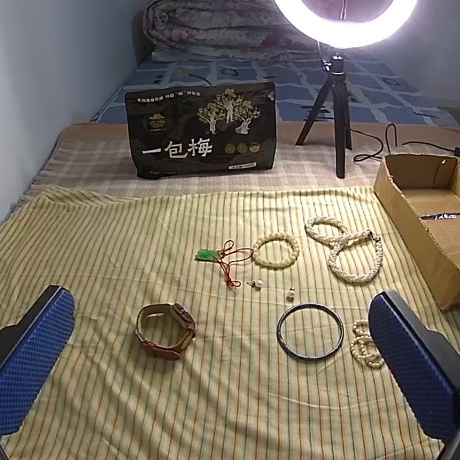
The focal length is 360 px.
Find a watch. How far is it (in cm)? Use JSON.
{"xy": [177, 313], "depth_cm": 33.8}
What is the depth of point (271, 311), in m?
0.362
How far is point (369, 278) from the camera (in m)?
0.383
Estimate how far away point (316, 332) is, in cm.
33.5
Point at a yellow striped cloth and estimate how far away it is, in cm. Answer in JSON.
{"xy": [241, 438], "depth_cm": 24.8}
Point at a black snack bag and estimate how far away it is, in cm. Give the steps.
Position in the image: (180, 129)
Endpoints: (129, 135), (275, 123)
Apparent size = sqrt((275 - 129)**2 + (135 - 123)**2) = 146 px
Actual size ~ 23.4 cm
Distance = focal length * actual size / apparent size = 360 * 23.4 / 146 = 57.7 cm
